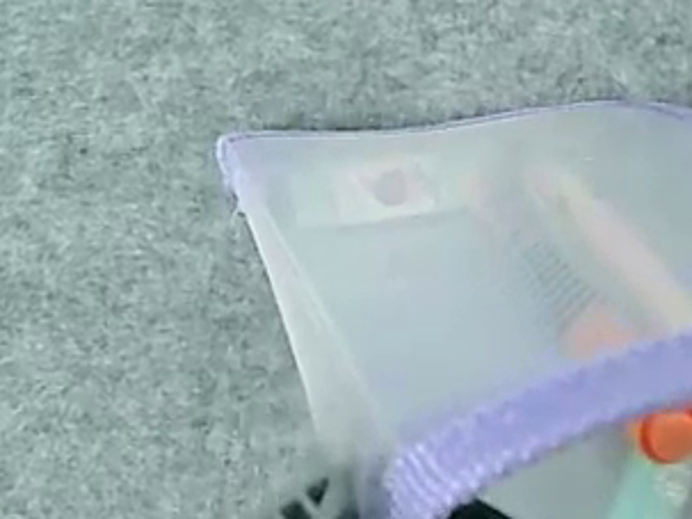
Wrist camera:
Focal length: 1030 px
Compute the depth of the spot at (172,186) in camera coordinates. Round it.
0.31 m

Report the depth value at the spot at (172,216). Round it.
0.31 m

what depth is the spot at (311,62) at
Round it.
0.32 m

